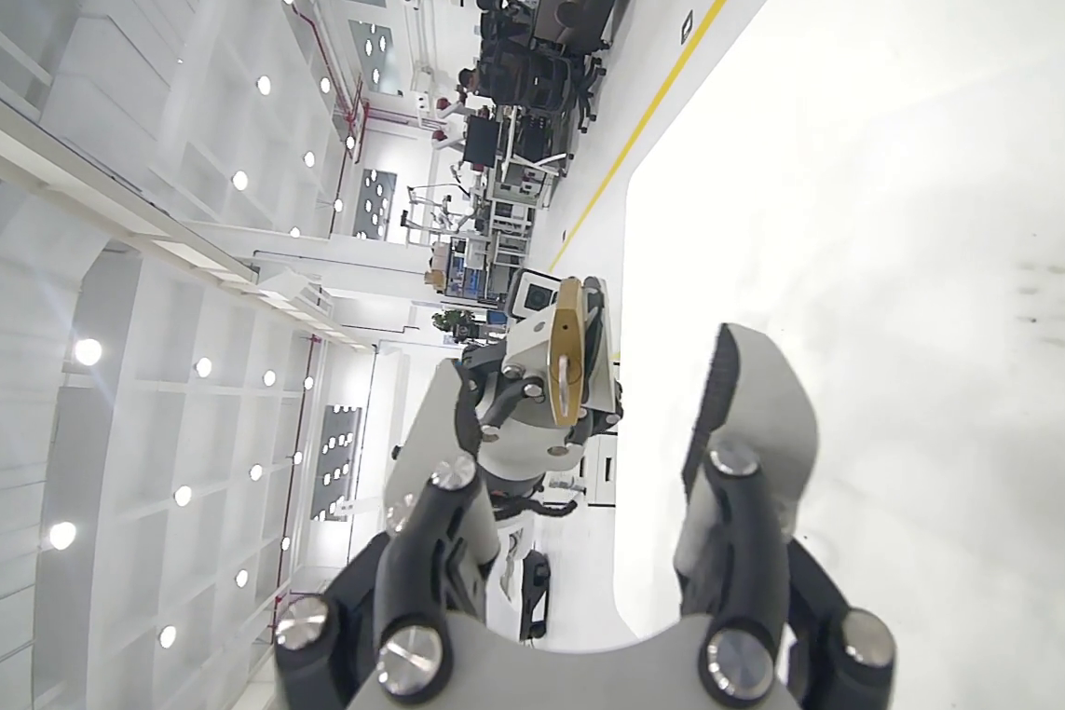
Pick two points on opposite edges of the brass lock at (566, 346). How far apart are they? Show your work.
True size ~ 5.7 cm
Endpoints: (566, 279), (566, 426)
Apparent size = 426 - 279 = 147 px
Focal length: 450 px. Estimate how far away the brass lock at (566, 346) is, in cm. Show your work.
Distance from the camera = focal length * true size / apparent size = 450 * 5.7 / 147 = 17.4 cm
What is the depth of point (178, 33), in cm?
315.4
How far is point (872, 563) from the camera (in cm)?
21.7
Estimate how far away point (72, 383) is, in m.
2.708
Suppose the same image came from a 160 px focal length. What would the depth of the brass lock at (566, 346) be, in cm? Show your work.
Distance from the camera = focal length * true size / apparent size = 160 * 5.7 / 147 = 6.2 cm
